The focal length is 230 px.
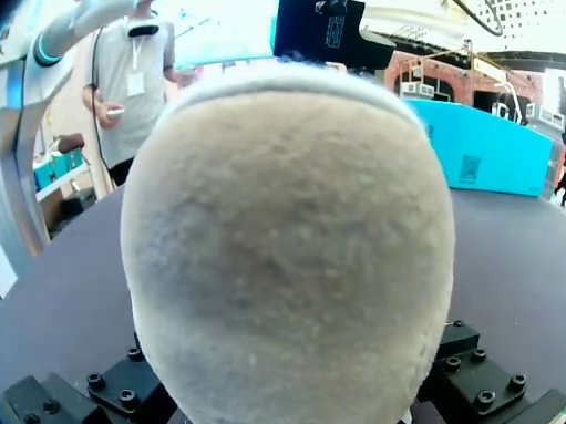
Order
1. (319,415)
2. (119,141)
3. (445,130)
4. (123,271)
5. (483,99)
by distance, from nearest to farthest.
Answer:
(319,415), (123,271), (445,130), (119,141), (483,99)

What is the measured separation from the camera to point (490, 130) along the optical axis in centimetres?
24.9

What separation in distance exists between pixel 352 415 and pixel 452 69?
6.564 m

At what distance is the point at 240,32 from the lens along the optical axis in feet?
3.686

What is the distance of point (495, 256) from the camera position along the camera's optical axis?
155 millimetres

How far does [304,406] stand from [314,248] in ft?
0.119

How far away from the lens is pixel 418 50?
12.799ft

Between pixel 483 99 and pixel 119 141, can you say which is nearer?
pixel 119 141

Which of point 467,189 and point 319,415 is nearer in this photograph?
point 319,415

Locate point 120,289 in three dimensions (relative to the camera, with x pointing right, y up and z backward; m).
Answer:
(-0.144, -0.063, -0.159)

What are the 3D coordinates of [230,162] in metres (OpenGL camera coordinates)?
(-0.009, 0.009, -0.041)

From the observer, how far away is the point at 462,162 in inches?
11.20

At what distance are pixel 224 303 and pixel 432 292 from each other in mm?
45

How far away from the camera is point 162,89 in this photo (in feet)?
2.770

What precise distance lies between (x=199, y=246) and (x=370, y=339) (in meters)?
0.038

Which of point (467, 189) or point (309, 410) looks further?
point (467, 189)

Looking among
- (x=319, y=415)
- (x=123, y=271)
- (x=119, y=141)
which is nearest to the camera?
(x=319, y=415)

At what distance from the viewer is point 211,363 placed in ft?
0.130

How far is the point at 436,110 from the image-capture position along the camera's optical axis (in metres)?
0.319

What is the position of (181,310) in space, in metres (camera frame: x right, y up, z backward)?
(-0.021, -0.020, -0.042)

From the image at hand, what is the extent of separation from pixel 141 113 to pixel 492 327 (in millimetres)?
1139

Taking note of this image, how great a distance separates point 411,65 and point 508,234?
6019 millimetres

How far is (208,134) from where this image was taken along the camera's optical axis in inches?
1.67
